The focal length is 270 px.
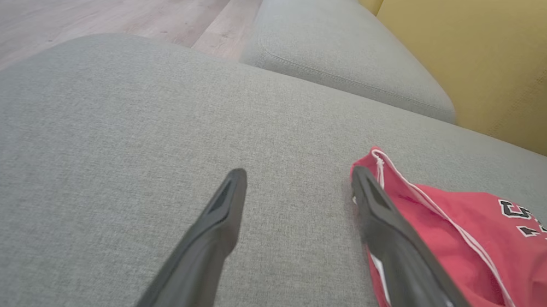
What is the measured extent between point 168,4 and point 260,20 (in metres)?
1.130

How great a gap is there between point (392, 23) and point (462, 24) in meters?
0.516

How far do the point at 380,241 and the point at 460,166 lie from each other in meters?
0.322

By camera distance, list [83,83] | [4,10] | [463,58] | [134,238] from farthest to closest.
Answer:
[4,10], [463,58], [83,83], [134,238]

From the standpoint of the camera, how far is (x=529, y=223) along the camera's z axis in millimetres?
214

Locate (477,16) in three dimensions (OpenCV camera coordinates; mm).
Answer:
(593, -401, 707)

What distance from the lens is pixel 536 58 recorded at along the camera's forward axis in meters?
0.517

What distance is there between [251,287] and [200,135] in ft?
0.464

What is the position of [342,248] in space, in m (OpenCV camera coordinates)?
(0.052, 0.072, 0.197)

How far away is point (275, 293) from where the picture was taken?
16.7 centimetres

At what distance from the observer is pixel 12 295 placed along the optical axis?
13.9 cm

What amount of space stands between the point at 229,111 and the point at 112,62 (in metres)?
0.154

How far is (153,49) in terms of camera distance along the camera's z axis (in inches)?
14.74

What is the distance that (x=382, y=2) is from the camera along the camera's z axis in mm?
1457

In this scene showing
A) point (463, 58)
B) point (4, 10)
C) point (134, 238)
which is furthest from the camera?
point (4, 10)

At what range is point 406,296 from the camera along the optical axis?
6.1cm

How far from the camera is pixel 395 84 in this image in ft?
2.013

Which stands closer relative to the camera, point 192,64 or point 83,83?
point 83,83

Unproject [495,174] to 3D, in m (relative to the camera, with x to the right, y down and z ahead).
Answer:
(0.299, 0.029, 0.329)

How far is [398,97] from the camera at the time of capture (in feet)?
1.992

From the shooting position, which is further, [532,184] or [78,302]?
[532,184]

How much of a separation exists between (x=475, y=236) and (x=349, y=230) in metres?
0.106

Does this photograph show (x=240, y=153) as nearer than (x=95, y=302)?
No
